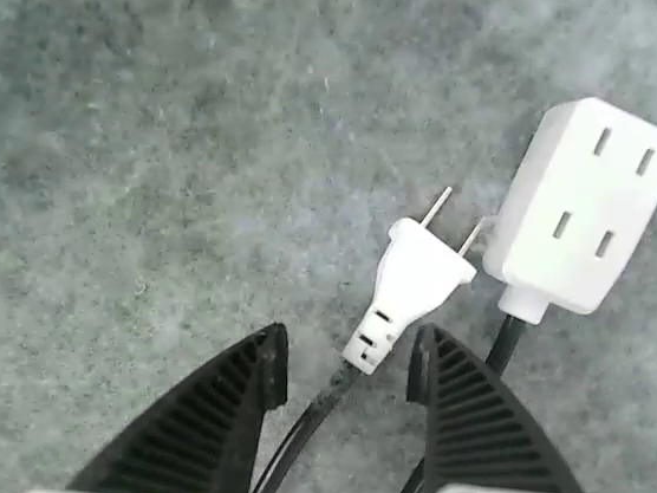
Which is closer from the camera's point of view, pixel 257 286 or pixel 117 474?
pixel 117 474

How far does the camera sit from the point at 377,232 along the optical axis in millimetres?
148

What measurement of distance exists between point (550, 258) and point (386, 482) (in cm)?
8.2

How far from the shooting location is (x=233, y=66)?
136 millimetres

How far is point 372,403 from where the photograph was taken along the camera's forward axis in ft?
0.515

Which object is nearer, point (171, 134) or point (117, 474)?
point (117, 474)

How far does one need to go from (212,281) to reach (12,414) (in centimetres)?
6.6

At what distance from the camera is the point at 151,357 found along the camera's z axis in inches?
5.79

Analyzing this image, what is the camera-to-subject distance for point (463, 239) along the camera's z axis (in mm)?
151

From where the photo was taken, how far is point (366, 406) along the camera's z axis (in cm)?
15.7

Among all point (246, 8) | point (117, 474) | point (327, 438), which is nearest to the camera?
point (117, 474)

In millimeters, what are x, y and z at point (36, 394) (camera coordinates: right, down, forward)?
(-80, 40, 146)

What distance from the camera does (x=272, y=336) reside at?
0.405ft

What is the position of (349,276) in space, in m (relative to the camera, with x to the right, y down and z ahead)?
(0.006, 0.008, 0.149)

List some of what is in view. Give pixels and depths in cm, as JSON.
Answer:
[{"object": "white socket block", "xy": [584, 208], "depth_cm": 13.6}, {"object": "white two-prong plug", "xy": [415, 276], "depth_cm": 14.2}]

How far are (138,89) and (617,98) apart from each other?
0.423ft

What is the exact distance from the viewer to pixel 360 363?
0.149 metres

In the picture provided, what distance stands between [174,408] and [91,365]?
6.3 centimetres
